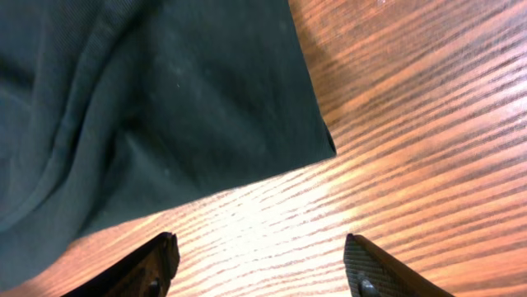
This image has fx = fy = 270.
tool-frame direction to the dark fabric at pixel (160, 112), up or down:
up
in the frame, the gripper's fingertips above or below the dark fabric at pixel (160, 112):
below
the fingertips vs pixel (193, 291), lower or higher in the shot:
higher
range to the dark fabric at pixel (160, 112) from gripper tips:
0.088 m
